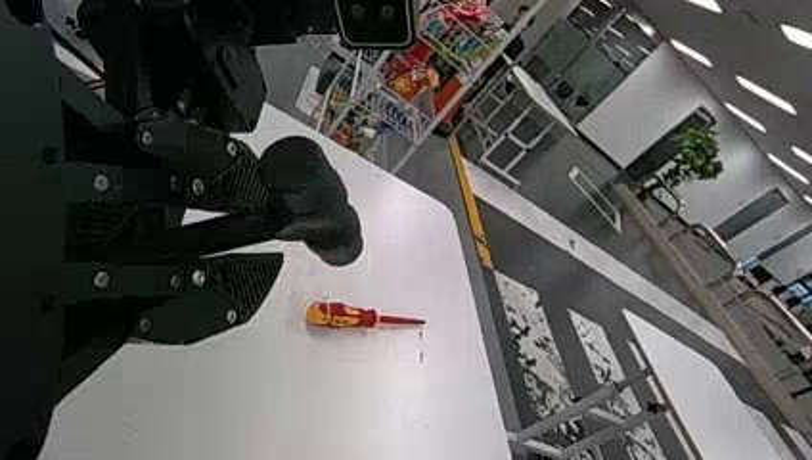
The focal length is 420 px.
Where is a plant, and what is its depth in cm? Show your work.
Location: (698, 165)
Opposite edges: (686, 131), (694, 178)
Apparent size = sqrt((694 - 686)**2 + (178 - 131)**2) = 48 px
True size ~ 79.2 cm
Distance from the camera = focal length * true size / apparent size = 420 * 79.2 / 48 = 693.0 cm
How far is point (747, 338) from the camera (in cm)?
541.9
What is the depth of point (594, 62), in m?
6.537
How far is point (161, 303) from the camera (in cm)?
12.8
